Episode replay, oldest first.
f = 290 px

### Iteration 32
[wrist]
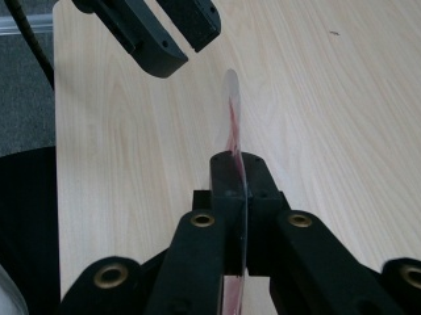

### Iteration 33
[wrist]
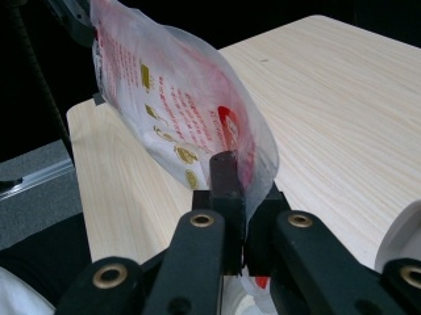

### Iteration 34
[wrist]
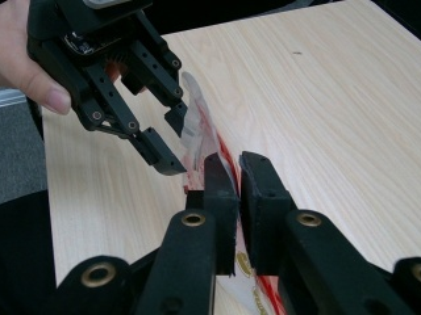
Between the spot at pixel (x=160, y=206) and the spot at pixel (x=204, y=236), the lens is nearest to the spot at pixel (x=204, y=236).
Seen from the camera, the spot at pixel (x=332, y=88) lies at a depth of 406 millimetres.
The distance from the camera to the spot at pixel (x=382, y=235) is 293 millimetres.
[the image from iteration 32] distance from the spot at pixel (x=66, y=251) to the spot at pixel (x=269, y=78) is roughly 298 millimetres
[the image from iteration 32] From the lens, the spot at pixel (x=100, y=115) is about 319 millimetres away.
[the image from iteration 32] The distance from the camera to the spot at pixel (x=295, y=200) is 303 millimetres.
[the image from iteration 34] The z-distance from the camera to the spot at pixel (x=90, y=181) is 316 millimetres.
